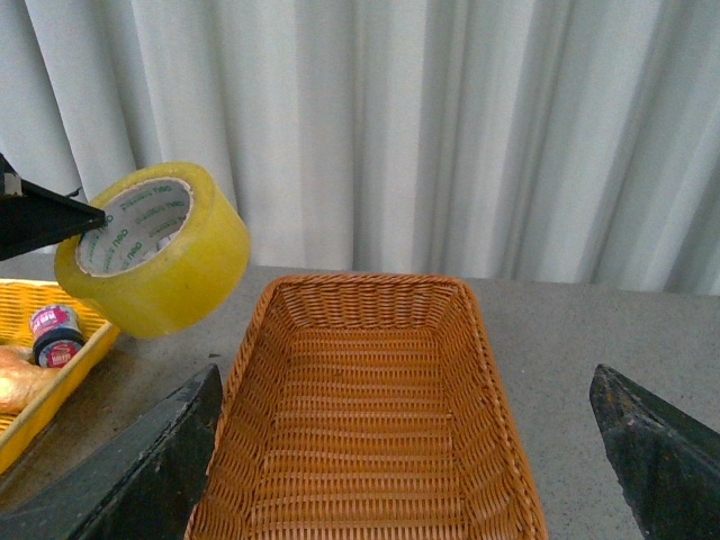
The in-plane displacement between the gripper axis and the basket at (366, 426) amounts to 0.3cm left and 27.0cm down.
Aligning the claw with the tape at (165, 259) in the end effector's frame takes 11.5cm left and 4.5cm down.
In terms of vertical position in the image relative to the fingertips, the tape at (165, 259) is further up.
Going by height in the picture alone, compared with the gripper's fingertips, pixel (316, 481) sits lower.
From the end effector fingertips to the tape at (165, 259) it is 18.6cm.
